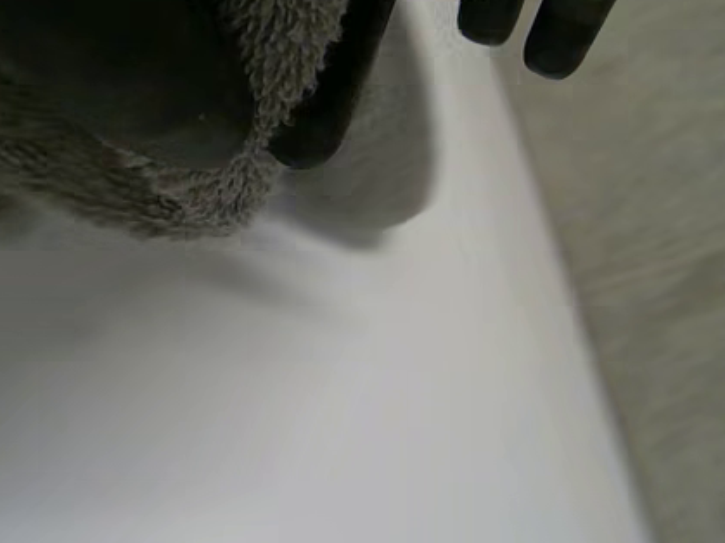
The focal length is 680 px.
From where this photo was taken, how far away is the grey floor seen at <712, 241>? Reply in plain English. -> I'd say 23.7 in.
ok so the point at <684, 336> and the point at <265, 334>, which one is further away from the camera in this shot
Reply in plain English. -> That's the point at <684, 336>.
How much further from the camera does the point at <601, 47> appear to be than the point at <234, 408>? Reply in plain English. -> About 19.4 in.
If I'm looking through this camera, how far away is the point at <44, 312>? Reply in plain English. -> Estimated at 6.4 in.
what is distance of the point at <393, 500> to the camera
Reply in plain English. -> Looks like 10.6 in.
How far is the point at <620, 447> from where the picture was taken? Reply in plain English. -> Maybe 23.5 in.
